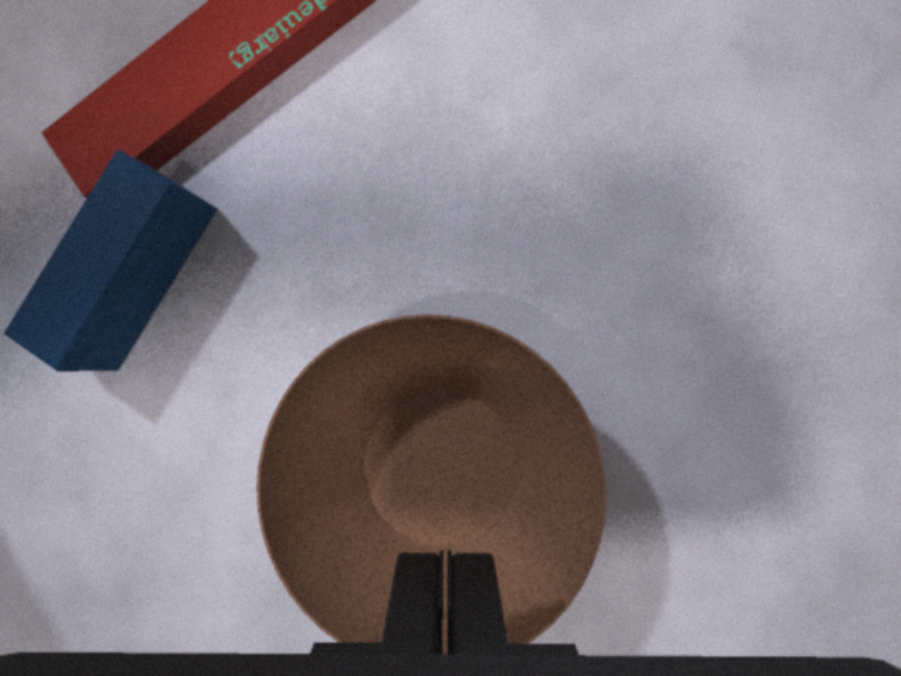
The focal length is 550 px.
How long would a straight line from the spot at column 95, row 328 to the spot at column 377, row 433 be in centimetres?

About 11.4 centimeters

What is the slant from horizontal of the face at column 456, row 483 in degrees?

About 0°

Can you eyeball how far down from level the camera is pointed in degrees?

About 84°

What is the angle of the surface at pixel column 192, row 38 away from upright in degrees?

About 90°

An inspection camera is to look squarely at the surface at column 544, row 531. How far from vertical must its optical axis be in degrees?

About 55°

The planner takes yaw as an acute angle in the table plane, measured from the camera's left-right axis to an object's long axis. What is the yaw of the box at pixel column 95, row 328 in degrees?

About 58°

